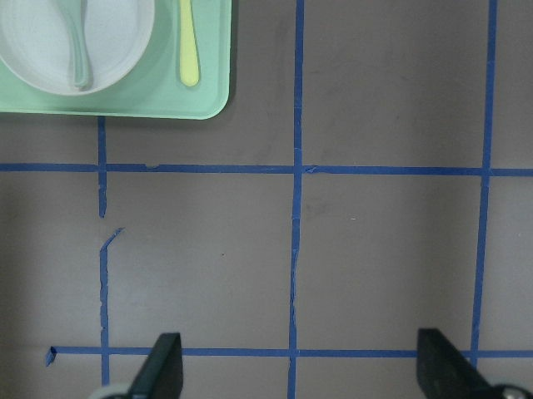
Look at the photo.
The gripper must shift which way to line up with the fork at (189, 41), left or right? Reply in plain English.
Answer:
To reach the fork at (189, 41), the hand has to go left.
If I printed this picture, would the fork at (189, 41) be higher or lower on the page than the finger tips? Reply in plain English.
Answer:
The fork at (189, 41) is higher in the picture.
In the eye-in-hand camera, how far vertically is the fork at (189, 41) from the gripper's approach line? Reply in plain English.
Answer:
Relative to where the jaws point in the wrist view, the fork at (189, 41) is 8.6 inches up.
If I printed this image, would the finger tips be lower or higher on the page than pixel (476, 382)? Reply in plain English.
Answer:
In the image, the finger tips appear higher than pixel (476, 382).
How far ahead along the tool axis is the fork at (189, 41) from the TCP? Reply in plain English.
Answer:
Depth-wise, along the approach, the fork at (189, 41) lies in front of the fingers by 13.2 inches.
